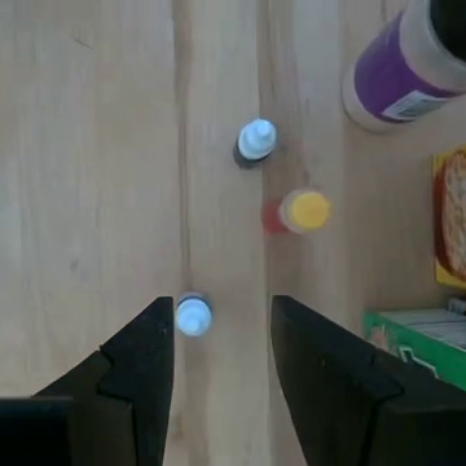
[request] After a vertical flip of this frame, where would the yellow cap at (308,212) appear: right or left? Return JSON.
[reply] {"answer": "right"}
[request] To push the yellow cap at (308,212) off the nearer of the photo's left and right edges, which side of it do I poke, left or right? Return JSON.
[reply] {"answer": "left"}
